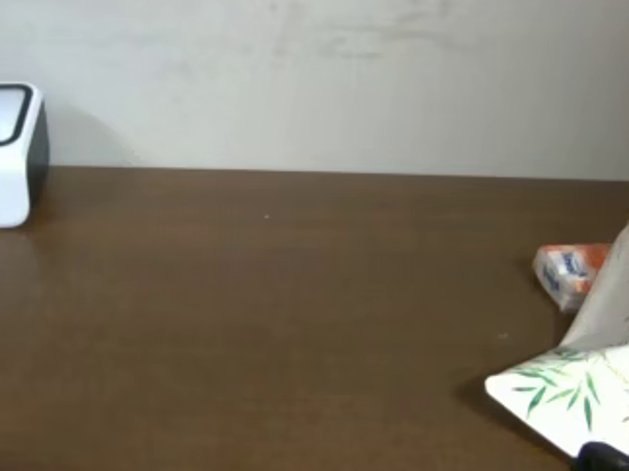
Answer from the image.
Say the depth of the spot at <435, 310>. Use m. ~0.441 m.
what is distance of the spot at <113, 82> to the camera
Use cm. ~58.8 cm.
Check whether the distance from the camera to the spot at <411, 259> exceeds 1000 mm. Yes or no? No.
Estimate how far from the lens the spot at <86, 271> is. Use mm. ~451 mm.
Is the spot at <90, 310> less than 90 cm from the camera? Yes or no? Yes.
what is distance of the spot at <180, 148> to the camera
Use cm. ~62.3 cm.
